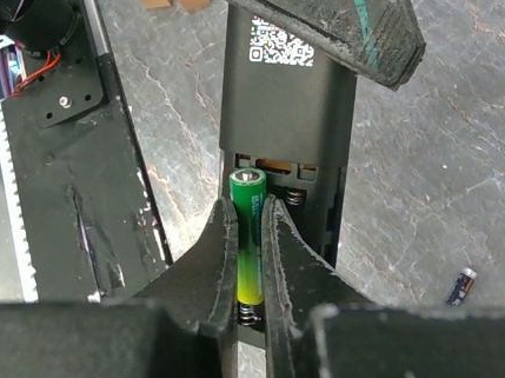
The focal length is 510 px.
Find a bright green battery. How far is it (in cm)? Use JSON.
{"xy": [247, 180], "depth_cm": 13.7}
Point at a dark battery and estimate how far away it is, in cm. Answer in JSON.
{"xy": [466, 278], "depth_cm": 34.0}
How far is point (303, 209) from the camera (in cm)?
14.3
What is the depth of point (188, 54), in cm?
45.0
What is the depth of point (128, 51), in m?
0.466
